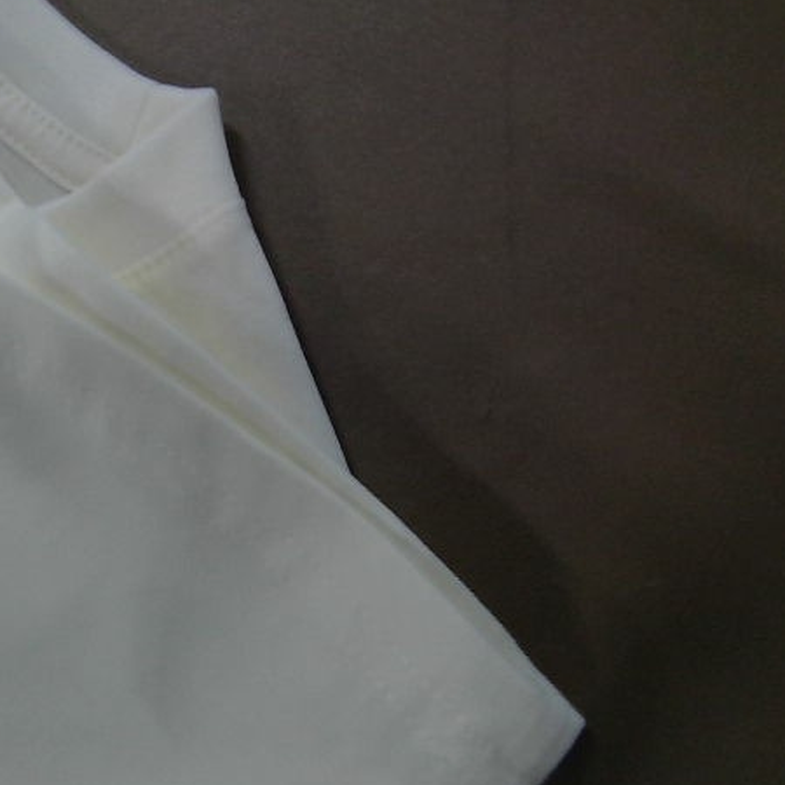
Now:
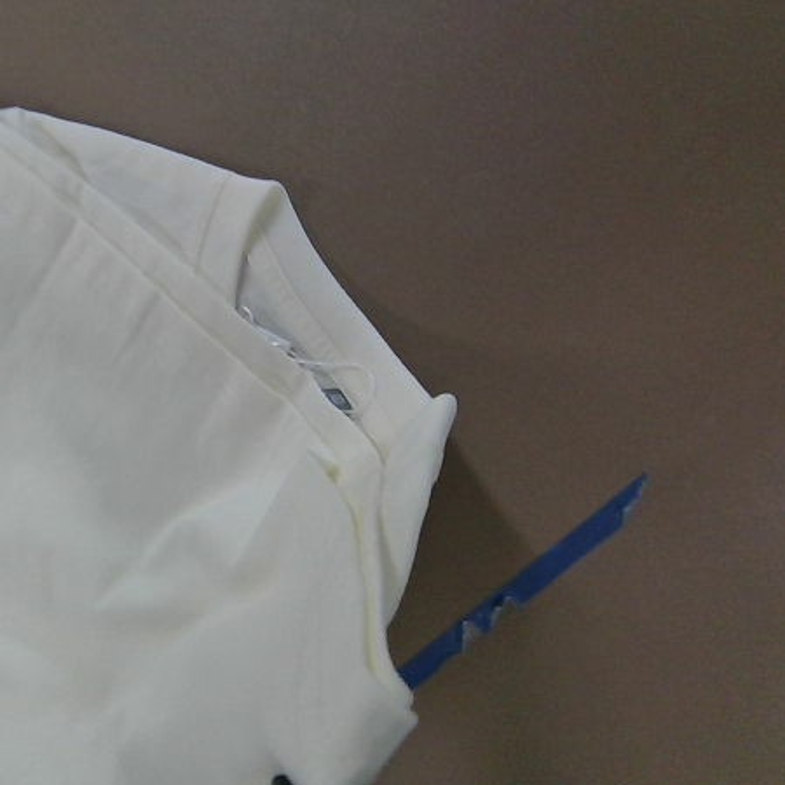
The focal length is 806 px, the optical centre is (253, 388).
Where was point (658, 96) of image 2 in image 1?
out of view
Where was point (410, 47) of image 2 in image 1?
out of view
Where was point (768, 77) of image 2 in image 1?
out of view
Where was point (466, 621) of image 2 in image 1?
out of view
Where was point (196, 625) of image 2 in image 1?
out of view
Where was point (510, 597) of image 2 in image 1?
out of view
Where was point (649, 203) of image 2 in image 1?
out of view
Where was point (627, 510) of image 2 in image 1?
out of view
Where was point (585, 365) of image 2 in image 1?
out of view
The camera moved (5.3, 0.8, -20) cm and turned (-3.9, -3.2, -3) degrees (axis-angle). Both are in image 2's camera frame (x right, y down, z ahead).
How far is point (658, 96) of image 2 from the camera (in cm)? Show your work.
Match in image 1: out of view, so can't triangulate
Depth by eye ≈ 29.7 cm
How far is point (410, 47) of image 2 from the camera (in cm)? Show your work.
Match in image 1: out of view, so can't triangulate
Depth by eye ≈ 32.4 cm
